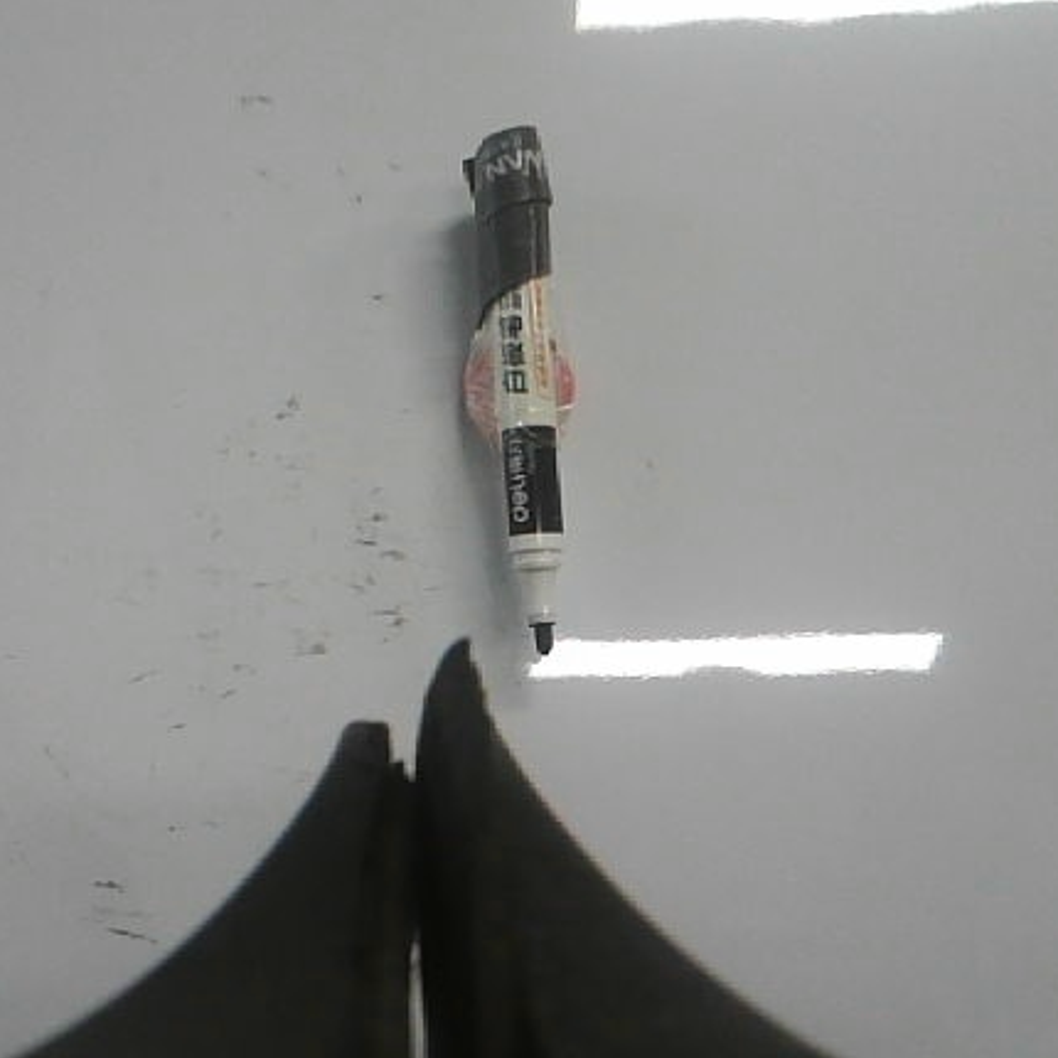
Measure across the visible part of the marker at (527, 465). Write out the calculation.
Physical span ≈ 13.5 cm
Opposite edges: (491, 137), (548, 650)
Span in the image = √((548 − 491)² + (650 − 137)²) = 516 px
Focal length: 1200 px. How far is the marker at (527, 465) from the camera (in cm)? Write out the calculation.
Distance = focal length × physical span / span in the image = 1200 × 13.5 / 516 = 31.4 cm
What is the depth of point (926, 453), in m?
0.331
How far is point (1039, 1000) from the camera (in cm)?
30.7
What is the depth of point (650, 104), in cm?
34.8
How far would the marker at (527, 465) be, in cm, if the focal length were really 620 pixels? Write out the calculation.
Distance = focal length × physical span / span in the image = 620 × 13.5 / 516 = 16.2 cm
